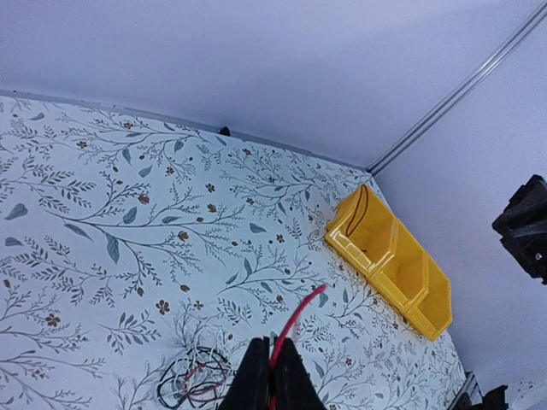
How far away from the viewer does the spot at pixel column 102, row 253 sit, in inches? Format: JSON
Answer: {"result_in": 11.6}
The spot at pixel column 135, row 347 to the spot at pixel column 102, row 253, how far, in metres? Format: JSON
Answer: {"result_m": 0.113}
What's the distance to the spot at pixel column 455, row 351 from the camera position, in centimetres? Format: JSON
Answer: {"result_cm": 61.1}
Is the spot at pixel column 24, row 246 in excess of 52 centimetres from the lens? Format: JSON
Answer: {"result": false}
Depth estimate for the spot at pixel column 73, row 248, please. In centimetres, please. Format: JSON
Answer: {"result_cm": 27.6}
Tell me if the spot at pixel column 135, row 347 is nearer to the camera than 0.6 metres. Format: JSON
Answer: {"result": true}
